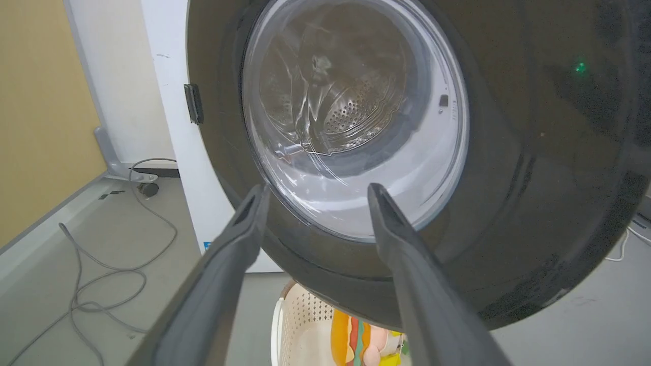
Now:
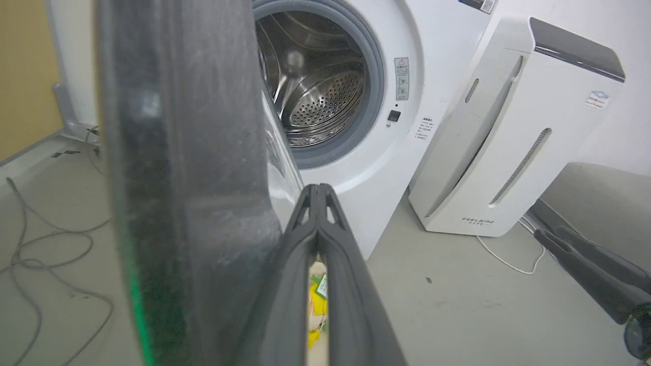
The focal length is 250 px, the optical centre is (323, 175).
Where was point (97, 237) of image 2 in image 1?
[149, 272]
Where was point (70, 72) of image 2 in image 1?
[108, 116]
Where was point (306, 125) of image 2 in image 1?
[341, 132]
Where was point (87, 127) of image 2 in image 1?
[128, 166]
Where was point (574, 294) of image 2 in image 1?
out of view
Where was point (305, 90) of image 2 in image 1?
[336, 96]
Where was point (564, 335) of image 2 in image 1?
out of view
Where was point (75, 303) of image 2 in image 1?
[134, 344]
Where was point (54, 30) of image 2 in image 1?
[89, 78]
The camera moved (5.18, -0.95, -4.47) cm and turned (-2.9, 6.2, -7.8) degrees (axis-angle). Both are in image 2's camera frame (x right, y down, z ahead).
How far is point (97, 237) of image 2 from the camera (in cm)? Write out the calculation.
Match in image 1: (149, 272)
Lens distortion: too large to triangulate
Depth by eye ≈ 67.3 cm
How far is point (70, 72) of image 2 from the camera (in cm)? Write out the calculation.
Match in image 1: (108, 116)
Lens distortion: too large to triangulate
Depth by eye ≈ 86.9 cm
